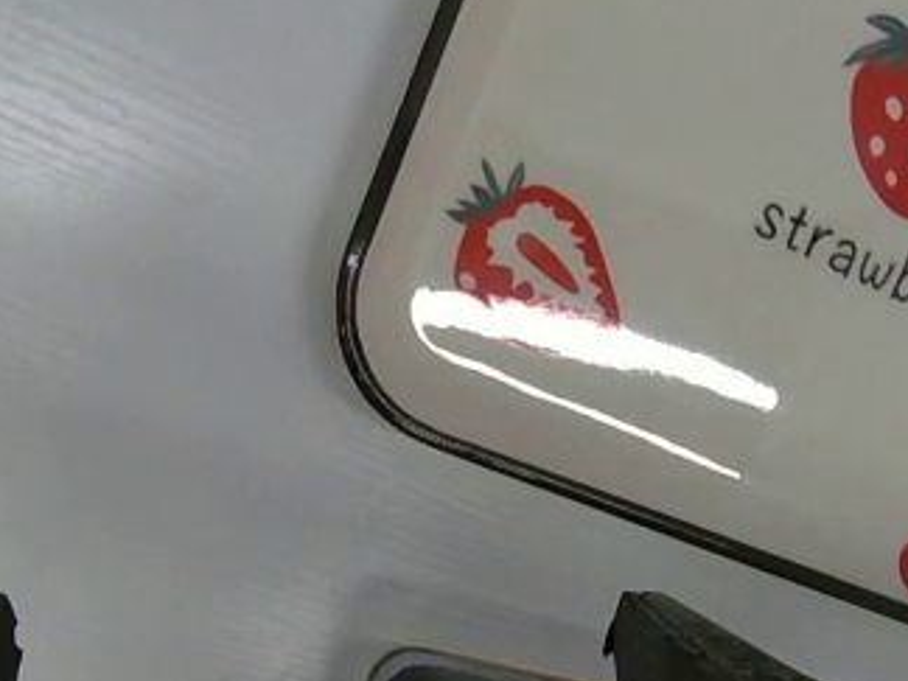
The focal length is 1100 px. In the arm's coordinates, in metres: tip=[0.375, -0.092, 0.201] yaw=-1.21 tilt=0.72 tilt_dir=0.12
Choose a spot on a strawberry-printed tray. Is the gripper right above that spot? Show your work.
Strawberry-printed tray: pixel (800, 231)
Where the gripper would land: (208, 432)
Offset right in the image: about 0.188 m
Offset up in the image: about 0.060 m
Image right, in the arm's axes = (cos(yaw), sin(yaw)) = (cos(-1.21), sin(-1.21)) = (0.353, -0.936)
Image up, in the arm's axes = (-sin(yaw), cos(yaw)) = (0.936, 0.353)
Move = offset right * image right + offset up * image up = 0.188 * (0.353, -0.936) + 0.060 * (0.936, 0.353) = (0.123, -0.155) m
Goal = tip + move = (0.375, -0.092) + (0.123, -0.155) = (0.498, -0.247) m
Length of the move = sqrt(0.123^2 + (-0.155)^2) = 0.198 m
Lined up (within 0.02 m)? 0.198 >= 0.02, so no
